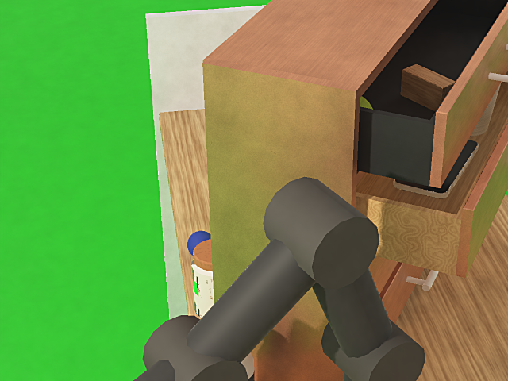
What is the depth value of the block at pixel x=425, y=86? about 1.26 metres
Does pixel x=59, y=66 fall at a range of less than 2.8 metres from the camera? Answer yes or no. no
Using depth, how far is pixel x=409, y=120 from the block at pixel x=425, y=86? about 0.18 metres
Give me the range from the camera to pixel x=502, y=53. about 1.29 metres
